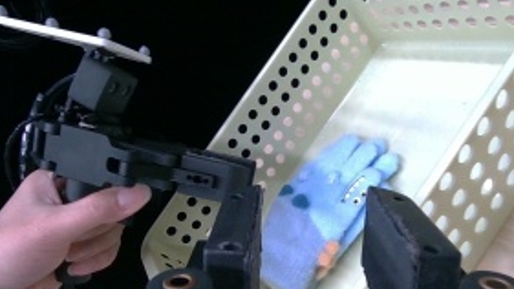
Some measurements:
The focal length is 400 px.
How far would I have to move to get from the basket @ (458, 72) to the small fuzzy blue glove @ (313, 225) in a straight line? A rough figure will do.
0.16 m
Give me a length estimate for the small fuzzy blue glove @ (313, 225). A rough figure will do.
0.14 m
